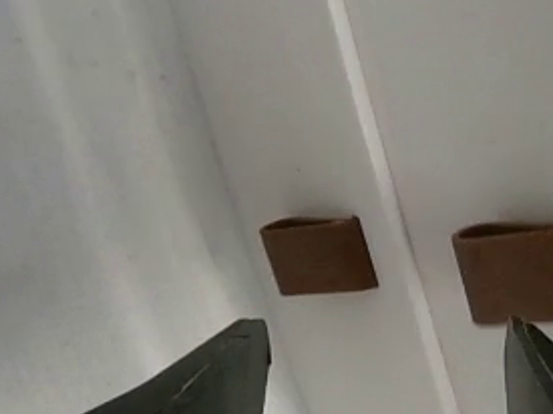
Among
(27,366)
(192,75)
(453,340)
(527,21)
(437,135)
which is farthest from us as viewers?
(192,75)

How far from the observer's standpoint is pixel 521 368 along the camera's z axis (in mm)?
128

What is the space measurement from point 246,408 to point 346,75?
8.9cm

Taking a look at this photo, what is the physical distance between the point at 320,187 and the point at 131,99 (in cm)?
6.3

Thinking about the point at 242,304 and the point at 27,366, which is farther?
the point at 242,304

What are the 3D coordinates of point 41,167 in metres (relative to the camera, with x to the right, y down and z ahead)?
(-0.062, -0.010, 0.227)

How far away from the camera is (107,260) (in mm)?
236

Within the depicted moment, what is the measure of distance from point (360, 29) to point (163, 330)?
11.3cm

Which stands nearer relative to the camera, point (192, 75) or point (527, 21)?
point (527, 21)

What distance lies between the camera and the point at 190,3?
242 millimetres

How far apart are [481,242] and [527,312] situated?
0.058ft

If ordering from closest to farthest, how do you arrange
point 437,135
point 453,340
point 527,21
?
point 527,21
point 437,135
point 453,340

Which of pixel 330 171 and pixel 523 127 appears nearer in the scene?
pixel 523 127

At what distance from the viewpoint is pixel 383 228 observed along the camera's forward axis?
0.661 feet

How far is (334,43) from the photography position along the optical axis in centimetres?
19.3

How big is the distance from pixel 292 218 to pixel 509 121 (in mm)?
93

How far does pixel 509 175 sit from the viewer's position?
6.27 inches

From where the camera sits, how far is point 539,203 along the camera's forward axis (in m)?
0.155

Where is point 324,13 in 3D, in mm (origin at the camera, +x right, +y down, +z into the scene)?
(12, -46, 192)

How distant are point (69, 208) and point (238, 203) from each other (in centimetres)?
5.2

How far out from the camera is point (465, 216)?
0.175m

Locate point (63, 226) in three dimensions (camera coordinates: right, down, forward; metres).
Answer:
(-0.057, 0.006, 0.230)

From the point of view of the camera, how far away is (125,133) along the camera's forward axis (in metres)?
0.239
